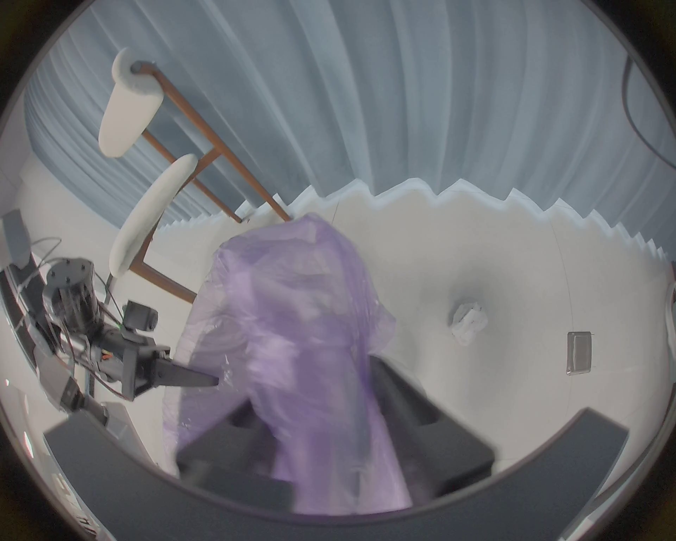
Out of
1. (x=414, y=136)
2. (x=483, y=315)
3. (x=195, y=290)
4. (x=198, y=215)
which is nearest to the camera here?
(x=483, y=315)

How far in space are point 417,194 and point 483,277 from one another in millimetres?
350

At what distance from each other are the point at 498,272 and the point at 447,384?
324mm

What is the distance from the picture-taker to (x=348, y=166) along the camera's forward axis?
0.597 meters

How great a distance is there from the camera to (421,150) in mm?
453

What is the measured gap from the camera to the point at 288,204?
0.731m

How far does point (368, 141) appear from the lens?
41.5cm

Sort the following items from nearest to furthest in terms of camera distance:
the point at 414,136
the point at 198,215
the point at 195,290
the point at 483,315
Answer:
1. the point at 483,315
2. the point at 414,136
3. the point at 195,290
4. the point at 198,215

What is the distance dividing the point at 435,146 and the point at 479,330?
484 mm

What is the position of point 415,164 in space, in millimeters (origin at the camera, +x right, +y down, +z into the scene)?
(258, -348, 516)

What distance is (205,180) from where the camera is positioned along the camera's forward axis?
2.168 ft

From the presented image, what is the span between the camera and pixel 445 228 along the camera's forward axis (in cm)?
49.9

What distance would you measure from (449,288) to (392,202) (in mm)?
348

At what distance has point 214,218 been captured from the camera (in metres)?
0.967

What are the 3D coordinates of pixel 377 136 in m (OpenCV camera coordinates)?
(0.107, -0.360, 0.413)

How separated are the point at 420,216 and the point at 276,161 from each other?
1.762 feet

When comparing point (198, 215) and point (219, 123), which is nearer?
point (219, 123)

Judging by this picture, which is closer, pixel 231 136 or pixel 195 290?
pixel 231 136

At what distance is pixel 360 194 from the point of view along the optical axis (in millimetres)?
658

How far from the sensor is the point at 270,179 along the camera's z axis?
0.612m

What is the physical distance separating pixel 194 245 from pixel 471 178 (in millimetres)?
1402

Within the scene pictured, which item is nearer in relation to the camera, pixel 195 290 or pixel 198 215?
pixel 195 290

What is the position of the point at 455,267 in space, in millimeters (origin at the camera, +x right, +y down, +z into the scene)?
(325, -10, 445)
